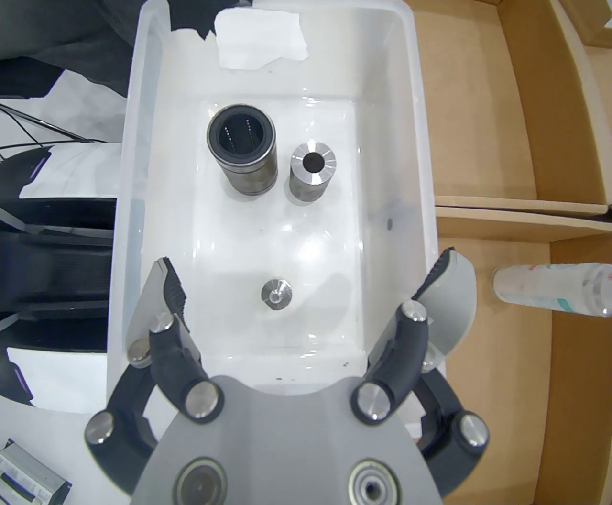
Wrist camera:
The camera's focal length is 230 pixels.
the small steel stud at (x=277, y=294)_width: 24 millimetres
estimated 3D distance, the small steel stud at (x=277, y=294) to the steel bushing at (x=312, y=170): 107 millimetres
